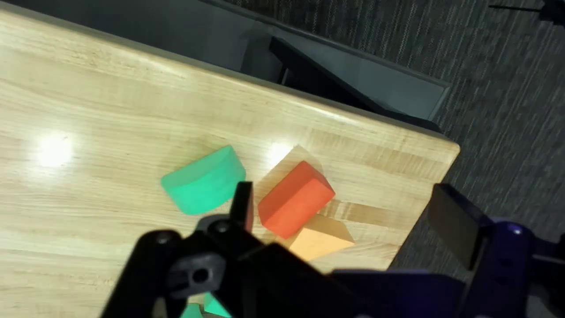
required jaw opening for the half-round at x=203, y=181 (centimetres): 5.3
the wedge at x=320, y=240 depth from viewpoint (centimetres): 36.1
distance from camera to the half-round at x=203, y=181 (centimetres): 30.2
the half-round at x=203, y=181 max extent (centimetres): 7.6
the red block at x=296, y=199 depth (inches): 13.2
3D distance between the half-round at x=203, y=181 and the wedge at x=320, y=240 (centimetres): 14.7
